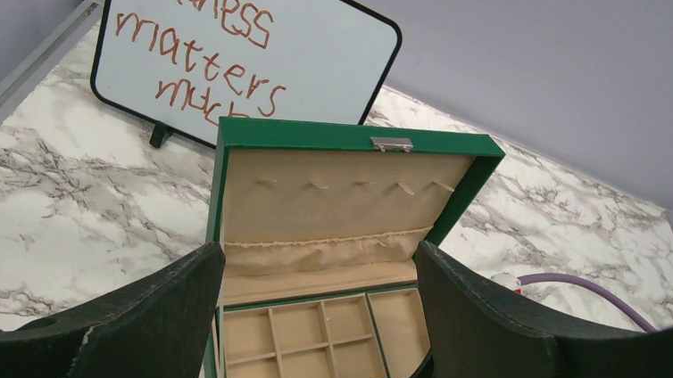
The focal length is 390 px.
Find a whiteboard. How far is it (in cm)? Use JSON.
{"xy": [277, 51], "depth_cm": 41.5}
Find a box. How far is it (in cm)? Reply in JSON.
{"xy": [332, 195], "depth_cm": 31.4}
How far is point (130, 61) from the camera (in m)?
0.420
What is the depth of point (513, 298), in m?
0.091
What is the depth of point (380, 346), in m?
0.371
